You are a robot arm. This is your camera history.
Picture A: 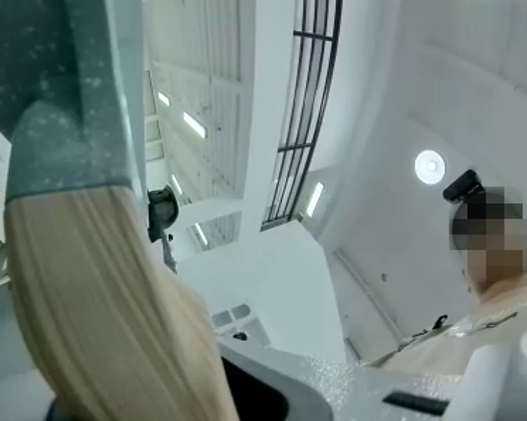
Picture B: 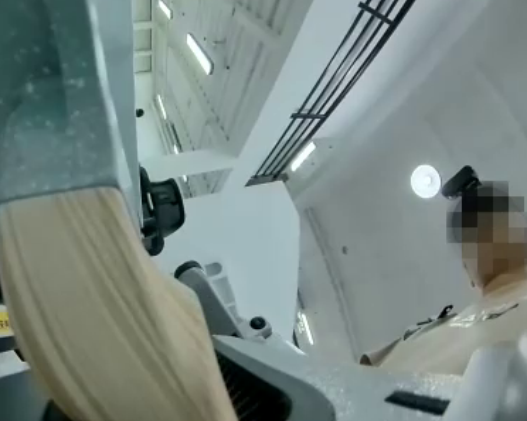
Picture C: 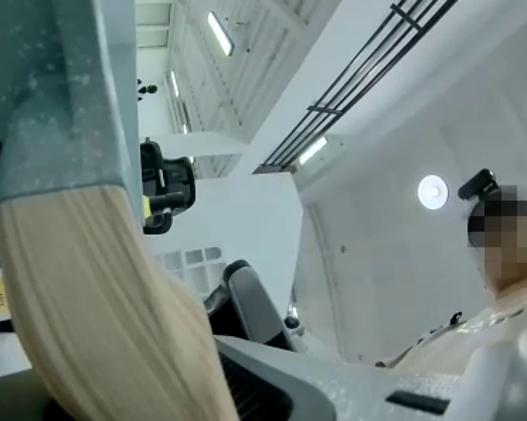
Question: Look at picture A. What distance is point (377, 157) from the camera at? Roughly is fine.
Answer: around 419 centimetres

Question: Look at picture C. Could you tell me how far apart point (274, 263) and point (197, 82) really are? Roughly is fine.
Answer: around 424 centimetres

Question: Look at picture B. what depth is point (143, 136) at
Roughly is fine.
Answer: around 522 centimetres

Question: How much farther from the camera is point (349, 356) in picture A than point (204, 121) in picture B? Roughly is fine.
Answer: 189 centimetres

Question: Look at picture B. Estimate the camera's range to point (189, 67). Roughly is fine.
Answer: around 390 centimetres

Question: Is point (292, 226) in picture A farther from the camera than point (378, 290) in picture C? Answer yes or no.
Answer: no

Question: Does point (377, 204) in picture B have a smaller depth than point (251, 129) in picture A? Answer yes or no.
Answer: no

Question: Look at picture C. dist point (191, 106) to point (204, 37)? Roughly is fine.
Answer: around 168 centimetres

